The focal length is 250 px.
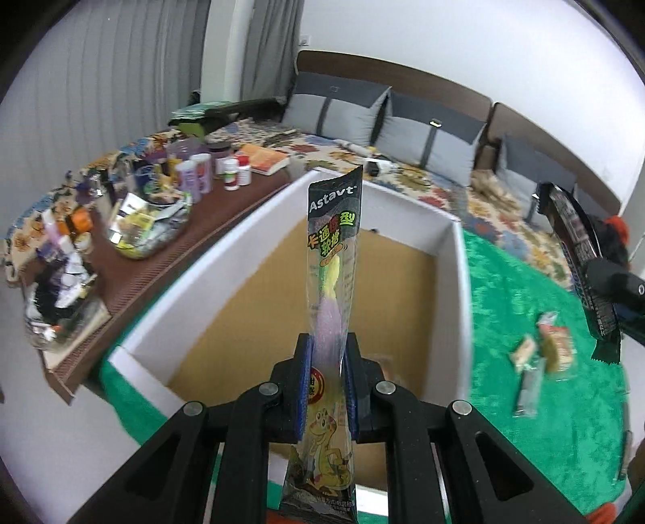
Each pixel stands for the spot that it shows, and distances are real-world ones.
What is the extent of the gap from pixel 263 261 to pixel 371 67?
1466 mm

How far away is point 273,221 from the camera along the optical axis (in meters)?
0.385

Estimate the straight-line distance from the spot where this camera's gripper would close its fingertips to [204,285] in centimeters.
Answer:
19.6

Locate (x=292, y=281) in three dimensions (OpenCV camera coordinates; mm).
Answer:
(-53, 7, 384)

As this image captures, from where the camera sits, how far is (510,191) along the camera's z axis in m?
1.010

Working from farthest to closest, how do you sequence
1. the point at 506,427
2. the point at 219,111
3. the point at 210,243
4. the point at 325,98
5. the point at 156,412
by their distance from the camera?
1. the point at 325,98
2. the point at 219,111
3. the point at 210,243
4. the point at 506,427
5. the point at 156,412

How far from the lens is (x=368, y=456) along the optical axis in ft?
0.721

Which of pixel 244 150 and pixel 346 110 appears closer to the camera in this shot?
pixel 244 150

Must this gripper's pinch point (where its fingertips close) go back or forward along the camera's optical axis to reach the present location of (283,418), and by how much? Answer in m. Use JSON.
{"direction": "back", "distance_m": 0.060}

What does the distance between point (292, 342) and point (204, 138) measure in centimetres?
133.1

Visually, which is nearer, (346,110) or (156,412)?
(156,412)

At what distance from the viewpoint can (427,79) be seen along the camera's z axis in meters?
1.012

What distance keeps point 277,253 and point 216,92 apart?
152.8 centimetres

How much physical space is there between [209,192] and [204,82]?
49.07 inches

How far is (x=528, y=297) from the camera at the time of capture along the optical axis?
46.4 cm

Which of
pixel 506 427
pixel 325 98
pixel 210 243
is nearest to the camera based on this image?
pixel 506 427

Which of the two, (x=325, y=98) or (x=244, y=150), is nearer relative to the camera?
(x=244, y=150)

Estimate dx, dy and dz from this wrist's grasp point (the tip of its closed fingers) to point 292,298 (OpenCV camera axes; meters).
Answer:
(-0.048, -0.002, 0.230)

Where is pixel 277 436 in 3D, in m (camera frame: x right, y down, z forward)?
(-0.015, 0.051, 0.067)

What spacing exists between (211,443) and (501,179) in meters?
1.524

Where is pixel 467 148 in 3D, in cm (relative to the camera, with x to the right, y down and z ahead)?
(75.6, -68.4, 104.5)

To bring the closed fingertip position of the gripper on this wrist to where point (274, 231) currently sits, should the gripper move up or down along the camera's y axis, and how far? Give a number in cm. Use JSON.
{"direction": "up", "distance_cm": 10.9}

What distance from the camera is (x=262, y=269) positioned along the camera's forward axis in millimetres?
389

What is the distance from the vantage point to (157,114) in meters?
1.819

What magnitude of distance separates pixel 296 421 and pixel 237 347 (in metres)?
0.248

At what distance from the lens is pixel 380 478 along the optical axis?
20.3 cm

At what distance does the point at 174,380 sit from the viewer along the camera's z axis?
240mm
